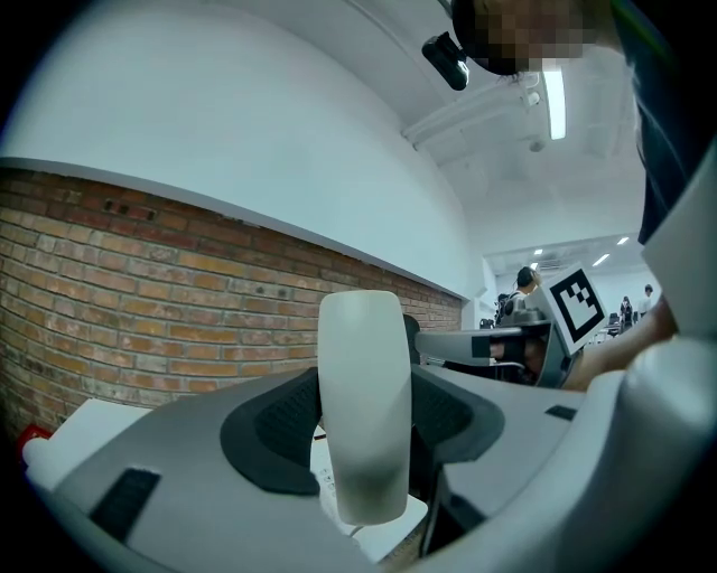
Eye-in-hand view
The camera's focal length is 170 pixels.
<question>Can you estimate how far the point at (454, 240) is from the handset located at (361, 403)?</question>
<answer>85.2 inches</answer>
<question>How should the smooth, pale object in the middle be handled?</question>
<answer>Grip it firmly but gently around its middle</answer>
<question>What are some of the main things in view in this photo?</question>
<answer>A pale handset-like object, gripper, brick wall, people, ceiling lights</answer>
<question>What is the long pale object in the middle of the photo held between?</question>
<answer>Two dark gripper fingers</answer>
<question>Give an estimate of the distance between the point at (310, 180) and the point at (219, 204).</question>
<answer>13.6 inches</answer>
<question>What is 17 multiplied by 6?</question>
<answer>102</answer>
